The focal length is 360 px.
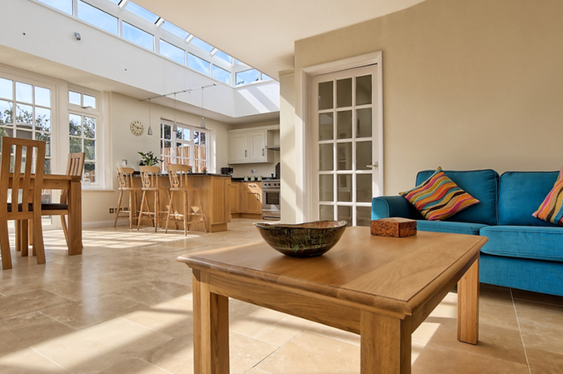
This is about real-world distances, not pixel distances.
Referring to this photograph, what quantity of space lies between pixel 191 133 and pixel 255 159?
1.60 m

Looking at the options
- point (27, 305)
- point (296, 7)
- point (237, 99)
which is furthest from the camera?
point (237, 99)

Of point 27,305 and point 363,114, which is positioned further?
point 363,114

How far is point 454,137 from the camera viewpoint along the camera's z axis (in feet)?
10.7

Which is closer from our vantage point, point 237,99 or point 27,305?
point 27,305

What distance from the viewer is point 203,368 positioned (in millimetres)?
988

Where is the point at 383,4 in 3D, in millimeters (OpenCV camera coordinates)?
(946, -1717, 3423)

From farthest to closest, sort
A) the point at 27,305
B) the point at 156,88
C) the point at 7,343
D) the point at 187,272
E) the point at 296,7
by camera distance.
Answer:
the point at 156,88, the point at 296,7, the point at 187,272, the point at 27,305, the point at 7,343

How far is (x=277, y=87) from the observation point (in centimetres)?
758

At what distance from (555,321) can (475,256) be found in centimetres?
94

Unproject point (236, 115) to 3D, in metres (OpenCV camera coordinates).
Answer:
(-1.06, -1.64, 8.14)

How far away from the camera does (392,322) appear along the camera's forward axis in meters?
0.66

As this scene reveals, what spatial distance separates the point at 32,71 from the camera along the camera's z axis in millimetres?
5023

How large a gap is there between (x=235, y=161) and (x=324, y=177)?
506cm

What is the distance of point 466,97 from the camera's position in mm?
3205

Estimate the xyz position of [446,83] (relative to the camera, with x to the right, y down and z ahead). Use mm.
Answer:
(1454, -922, 3303)

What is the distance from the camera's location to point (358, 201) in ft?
12.8

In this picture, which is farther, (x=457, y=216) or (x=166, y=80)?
(x=166, y=80)

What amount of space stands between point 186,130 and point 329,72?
4.71 meters

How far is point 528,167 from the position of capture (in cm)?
294

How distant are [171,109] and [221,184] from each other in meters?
2.79

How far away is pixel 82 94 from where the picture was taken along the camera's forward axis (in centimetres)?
580

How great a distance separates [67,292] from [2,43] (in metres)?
3.76
